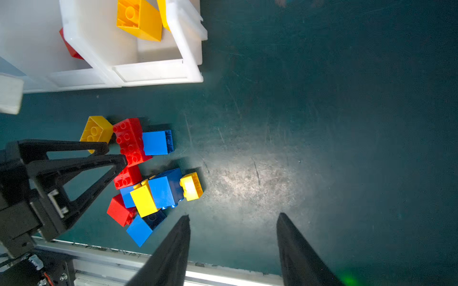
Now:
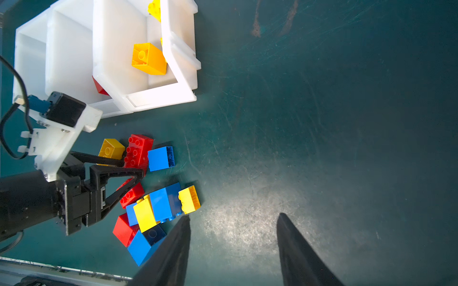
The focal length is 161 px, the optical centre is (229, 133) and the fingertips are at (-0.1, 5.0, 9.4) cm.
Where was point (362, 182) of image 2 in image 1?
[369, 182]
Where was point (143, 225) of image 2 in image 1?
[142, 211]
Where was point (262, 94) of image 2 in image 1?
[280, 81]
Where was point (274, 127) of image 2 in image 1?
[289, 120]
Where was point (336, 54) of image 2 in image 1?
[372, 43]
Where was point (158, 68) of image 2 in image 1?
[152, 33]
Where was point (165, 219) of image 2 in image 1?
[167, 207]
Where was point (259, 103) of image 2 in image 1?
[275, 91]
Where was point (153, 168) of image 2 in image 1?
[149, 153]
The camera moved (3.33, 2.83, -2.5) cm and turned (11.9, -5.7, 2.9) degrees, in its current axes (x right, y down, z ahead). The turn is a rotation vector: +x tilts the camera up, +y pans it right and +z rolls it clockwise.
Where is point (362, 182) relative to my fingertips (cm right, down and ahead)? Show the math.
Same point in image 1: (369, 182)
Lens distortion: small
Without the rotation = (369, 182) rotated by (-11.9, 5.7, -2.9) degrees = (419, 220)
Disparity in x = 419 - 362 = 57 px
Pixels from centre = 419 - 229 = 190 px
Depth = (focal length * move right - pixels from centre * move ahead) / disparity = (161 * 3.33 - 190 * (-2.5)) / 57 = (536.13 - (-475)) / 57 = 1011.13 / 57 = 17.7 cm
Right of the camera ~ 14.6 cm
Down from the camera ~ 5.1 cm
From the fingertips = (right, down, depth) - fingertips = (14.6, 5.1, 17.7) - (-0.1, 5.0, 9.4) = (14.7, 0.1, 8.3) cm
Between the fingers? no
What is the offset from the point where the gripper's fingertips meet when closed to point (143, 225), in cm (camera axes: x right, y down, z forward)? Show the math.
Same point in image 1: (142, 211)
Lens distortion: small
Without the rotation = (142, 211) rotated by (-11.9, 5.7, -2.9) degrees = (157, 257)
Disparity in y = 257 - 225 = 32 px
Pixels from centre = 257 - 133 = 124 px
Depth = (focal length * move down - pixels from centre * move ahead) / disparity = (161 * 2.83 - 124 * (-2.5)) / 32 = (455.63 - (-310)) / 32 = 765.63 / 32 = 23.9 cm
Right of the camera ~ -12.9 cm
Down from the camera ~ 12.9 cm
From the fingertips = (right, down, depth) - fingertips = (-12.9, 12.9, 23.9) - (-0.1, 5.0, 9.4) = (-12.8, 7.9, 14.5) cm
Between the fingers? no
